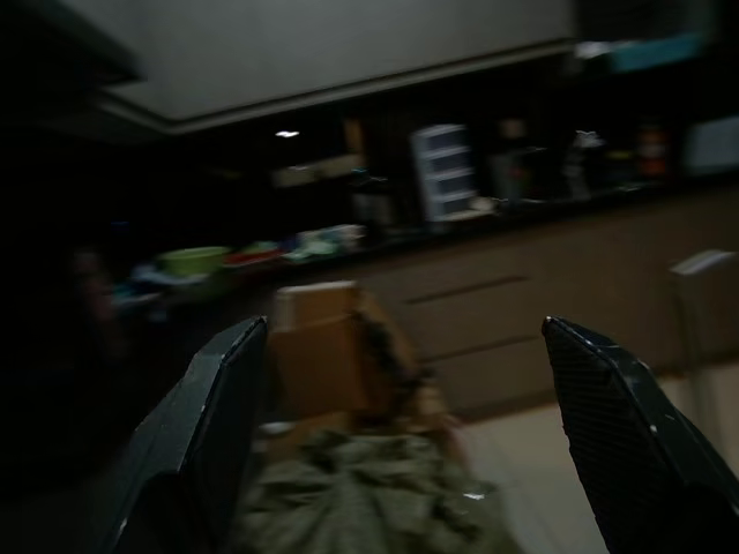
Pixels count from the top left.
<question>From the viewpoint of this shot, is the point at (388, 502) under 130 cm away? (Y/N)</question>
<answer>Y</answer>
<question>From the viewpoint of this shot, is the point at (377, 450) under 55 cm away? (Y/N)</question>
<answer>N</answer>
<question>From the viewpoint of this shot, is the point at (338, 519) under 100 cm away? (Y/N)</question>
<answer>Y</answer>
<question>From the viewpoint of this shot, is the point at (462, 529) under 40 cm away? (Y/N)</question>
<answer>N</answer>
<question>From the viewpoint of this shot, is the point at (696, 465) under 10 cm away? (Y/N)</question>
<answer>Y</answer>
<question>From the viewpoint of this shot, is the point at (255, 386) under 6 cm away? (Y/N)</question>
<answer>N</answer>
